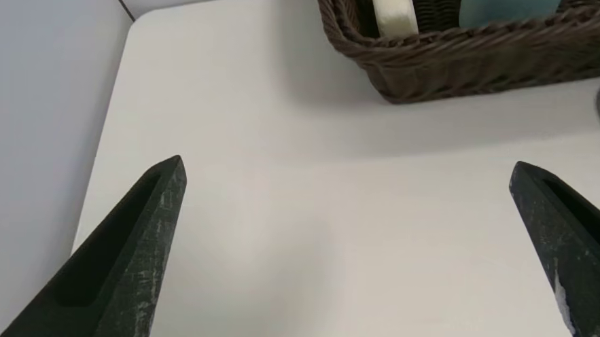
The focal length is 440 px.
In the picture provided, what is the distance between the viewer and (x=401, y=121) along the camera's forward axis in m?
0.354

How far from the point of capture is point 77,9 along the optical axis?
410mm

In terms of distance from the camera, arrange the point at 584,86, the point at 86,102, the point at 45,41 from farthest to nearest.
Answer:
the point at 86,102 > the point at 45,41 > the point at 584,86

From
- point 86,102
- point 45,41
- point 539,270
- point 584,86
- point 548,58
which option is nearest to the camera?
point 539,270

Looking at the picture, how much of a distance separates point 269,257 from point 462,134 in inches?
6.90

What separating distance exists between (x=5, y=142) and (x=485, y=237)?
0.344 metres

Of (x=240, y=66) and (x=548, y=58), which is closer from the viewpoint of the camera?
(x=548, y=58)

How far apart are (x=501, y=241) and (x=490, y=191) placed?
3.8cm

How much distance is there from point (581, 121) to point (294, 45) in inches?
9.94

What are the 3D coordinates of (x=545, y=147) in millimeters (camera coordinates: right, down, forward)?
(182, -16, 317)

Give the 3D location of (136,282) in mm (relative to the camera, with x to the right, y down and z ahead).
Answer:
(-32, 23, 86)

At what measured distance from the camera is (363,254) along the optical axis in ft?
0.997

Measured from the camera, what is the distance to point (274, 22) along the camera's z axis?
444 millimetres

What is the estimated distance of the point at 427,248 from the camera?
297 millimetres

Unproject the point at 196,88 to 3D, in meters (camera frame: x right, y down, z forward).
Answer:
(-0.097, -0.075, 0.418)

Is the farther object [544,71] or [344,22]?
[544,71]

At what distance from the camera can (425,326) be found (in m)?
0.271

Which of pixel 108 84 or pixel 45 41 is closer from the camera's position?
pixel 45 41

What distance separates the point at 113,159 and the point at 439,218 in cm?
28.3

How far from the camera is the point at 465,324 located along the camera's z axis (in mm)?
267

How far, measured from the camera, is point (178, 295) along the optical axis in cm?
31.6

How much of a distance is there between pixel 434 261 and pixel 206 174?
0.633 feet

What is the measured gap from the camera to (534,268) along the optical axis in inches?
10.86
